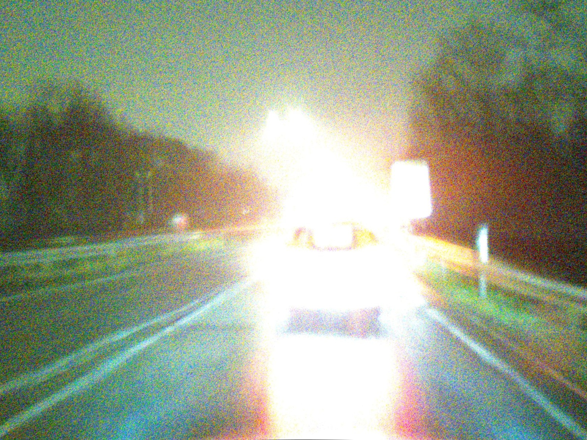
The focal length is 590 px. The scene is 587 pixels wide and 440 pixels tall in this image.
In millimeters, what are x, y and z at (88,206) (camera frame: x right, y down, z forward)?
(-16455, -1028, 47775)

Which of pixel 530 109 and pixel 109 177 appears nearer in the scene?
pixel 530 109

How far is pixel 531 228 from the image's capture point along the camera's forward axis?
17.0 m

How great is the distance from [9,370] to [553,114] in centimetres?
1766

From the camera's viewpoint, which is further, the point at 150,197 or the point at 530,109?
the point at 150,197

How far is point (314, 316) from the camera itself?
26.0 feet

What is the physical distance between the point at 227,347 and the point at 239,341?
403 millimetres

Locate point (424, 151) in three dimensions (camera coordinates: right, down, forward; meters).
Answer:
(8.81, -4.40, 39.63)

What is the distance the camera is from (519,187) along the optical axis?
18.2 metres

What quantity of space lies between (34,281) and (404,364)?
10.9 metres

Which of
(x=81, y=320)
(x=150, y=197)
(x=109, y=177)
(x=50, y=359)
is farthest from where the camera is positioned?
(x=150, y=197)

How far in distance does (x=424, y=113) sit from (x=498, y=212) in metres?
20.3

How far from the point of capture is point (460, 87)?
38.5 metres

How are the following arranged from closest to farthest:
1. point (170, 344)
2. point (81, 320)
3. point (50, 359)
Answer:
point (50, 359), point (170, 344), point (81, 320)

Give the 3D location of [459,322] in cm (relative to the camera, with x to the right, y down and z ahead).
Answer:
(253, 150, 904)

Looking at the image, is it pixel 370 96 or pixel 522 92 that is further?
pixel 370 96

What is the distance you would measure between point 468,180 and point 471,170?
701 mm

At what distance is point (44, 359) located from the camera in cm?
660

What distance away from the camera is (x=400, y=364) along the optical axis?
6.43m

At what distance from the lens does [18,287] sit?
1347 cm

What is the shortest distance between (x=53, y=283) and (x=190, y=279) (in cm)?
325

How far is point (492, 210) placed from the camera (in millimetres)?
22201

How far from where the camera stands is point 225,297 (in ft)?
37.7
